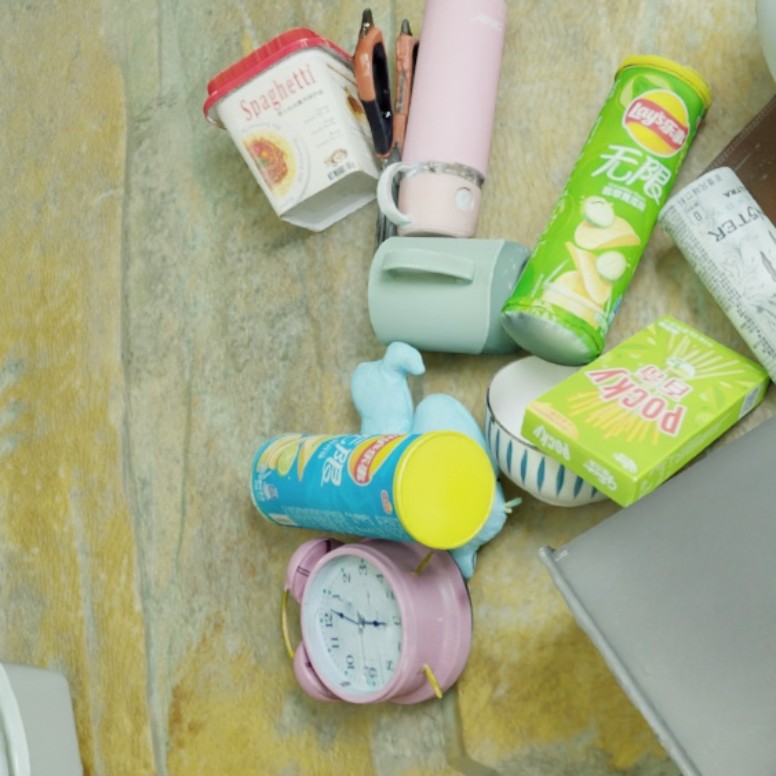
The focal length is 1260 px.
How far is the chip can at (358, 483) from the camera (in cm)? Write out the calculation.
Edges: (251, 489), (496, 489)
Actual size across the line of sight ≈ 16.3 cm
Size in the image = 496 − 251 = 245 px
Depth = focal length × actual size / size in the image = 1260 × 16.3 / 245 = 83.8 cm
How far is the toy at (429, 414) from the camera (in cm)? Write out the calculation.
Edges: (370, 360), (496, 536)
Actual size across the line of sight ≈ 15.1 cm
Size in the image = √((496 − 370)² + (536 − 360)²) = 216 px
Depth = focal length × actual size / size in the image = 1260 × 15.1 / 216 = 88.1 cm
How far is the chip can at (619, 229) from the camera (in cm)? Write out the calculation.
Edges: (680, 63), (538, 358)
Actual size across the line of sight ≈ 22.2 cm
Size in the image = √((680 − 538)² + (358 − 63)²) = 327 px
Depth = focal length × actual size / size in the image = 1260 × 22.2 / 327 = 85.5 cm
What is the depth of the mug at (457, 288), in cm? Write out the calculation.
Edges: (367, 281), (518, 280)
Actual size across the line of sight ≈ 10.6 cm
Size in the image = √((518 − 367)² + (281 − 280)²) = 151 px
Depth = focal length × actual size / size in the image = 1260 × 10.6 / 151 = 88.5 cm
